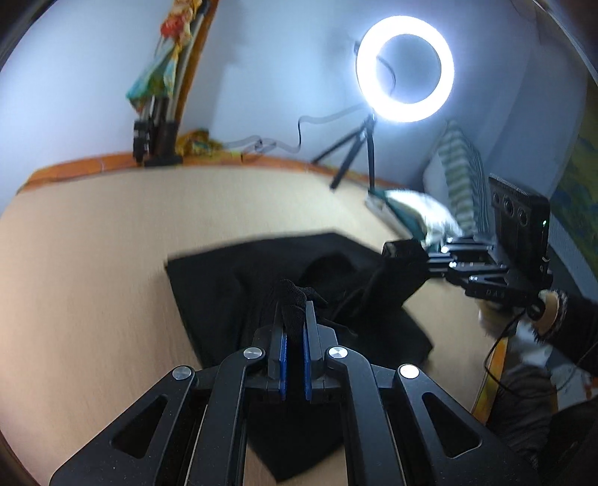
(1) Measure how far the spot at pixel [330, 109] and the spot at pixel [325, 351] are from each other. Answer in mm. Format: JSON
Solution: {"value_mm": 509}
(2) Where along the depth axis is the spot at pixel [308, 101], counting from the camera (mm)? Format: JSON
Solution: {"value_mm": 412}
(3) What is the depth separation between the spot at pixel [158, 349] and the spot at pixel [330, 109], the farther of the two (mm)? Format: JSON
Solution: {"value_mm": 321}
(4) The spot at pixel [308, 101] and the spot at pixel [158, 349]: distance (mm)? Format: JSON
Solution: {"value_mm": 488}
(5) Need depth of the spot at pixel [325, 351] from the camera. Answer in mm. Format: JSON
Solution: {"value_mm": 79}
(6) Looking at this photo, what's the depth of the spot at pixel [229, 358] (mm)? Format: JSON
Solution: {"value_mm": 72}
